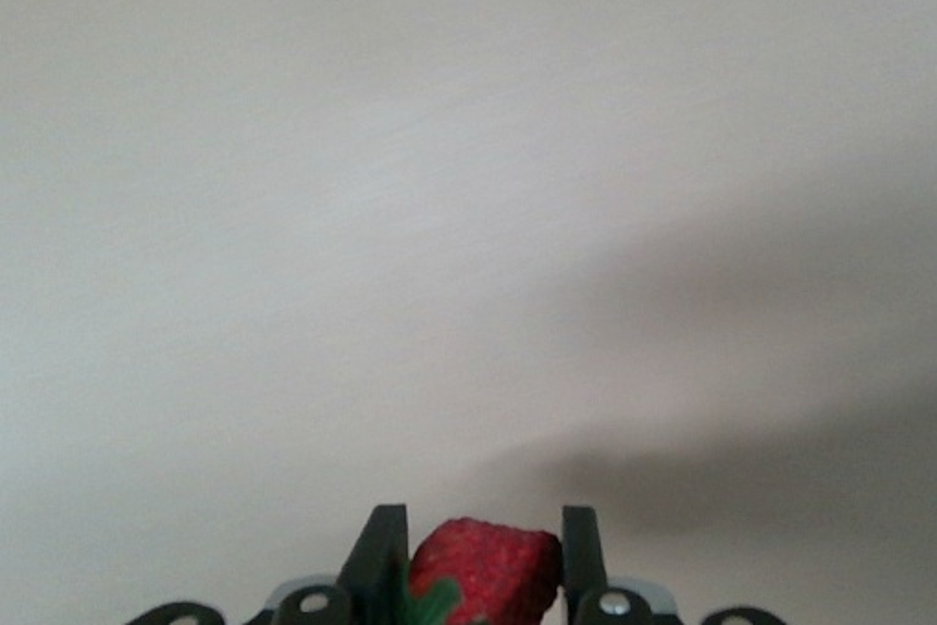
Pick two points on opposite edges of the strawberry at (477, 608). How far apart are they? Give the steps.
Physical size ≈ 2.7 cm
Endpoints: (400, 594), (541, 620)
Size in the image = √((541 - 400)² + (620 - 594)²) = 143 px
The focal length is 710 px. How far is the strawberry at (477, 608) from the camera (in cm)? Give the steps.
Distance = focal length × physical size / size in the image = 710 × 2.7 / 143 = 13.4 cm
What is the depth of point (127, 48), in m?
0.222
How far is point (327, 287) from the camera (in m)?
0.219
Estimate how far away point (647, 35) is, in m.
0.196
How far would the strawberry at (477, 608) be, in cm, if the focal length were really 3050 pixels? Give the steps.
Distance = focal length × physical size / size in the image = 3050 × 2.7 / 143 = 57.6 cm
